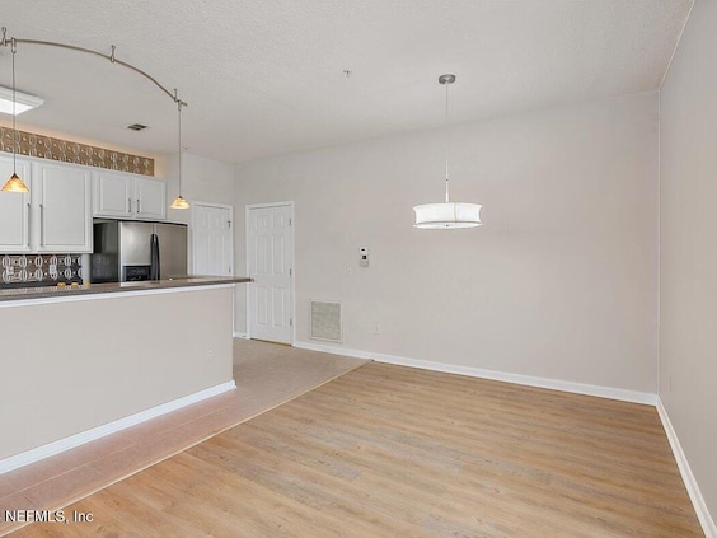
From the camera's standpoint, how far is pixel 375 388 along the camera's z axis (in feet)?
13.1

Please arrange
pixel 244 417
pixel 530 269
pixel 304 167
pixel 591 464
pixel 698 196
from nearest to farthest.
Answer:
pixel 698 196 → pixel 591 464 → pixel 244 417 → pixel 530 269 → pixel 304 167

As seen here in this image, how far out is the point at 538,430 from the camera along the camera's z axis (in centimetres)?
303

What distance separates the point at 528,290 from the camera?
404cm

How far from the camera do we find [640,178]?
352 cm

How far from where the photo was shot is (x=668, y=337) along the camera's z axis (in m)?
3.04

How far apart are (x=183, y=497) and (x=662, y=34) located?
160 inches

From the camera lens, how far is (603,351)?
3.72m

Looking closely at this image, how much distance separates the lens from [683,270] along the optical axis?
2.49 metres

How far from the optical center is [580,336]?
3.81 meters

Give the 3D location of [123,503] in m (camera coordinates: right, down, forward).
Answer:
(-1.25, 1.25, 2.14)

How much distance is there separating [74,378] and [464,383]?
3.38 m

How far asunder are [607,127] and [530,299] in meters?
1.73

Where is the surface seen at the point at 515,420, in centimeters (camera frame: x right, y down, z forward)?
(126, 122, 322)

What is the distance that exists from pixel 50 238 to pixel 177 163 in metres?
1.85

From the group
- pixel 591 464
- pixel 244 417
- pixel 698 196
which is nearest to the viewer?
pixel 698 196

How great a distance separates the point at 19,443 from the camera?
2519mm

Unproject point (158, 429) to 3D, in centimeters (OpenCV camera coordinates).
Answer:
(-153, 122, 305)

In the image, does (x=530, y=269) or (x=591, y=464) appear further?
(x=530, y=269)

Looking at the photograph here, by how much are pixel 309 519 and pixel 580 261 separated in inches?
127

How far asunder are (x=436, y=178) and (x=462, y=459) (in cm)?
298

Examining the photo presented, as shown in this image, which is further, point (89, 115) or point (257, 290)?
point (257, 290)

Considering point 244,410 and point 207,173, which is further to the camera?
point 207,173
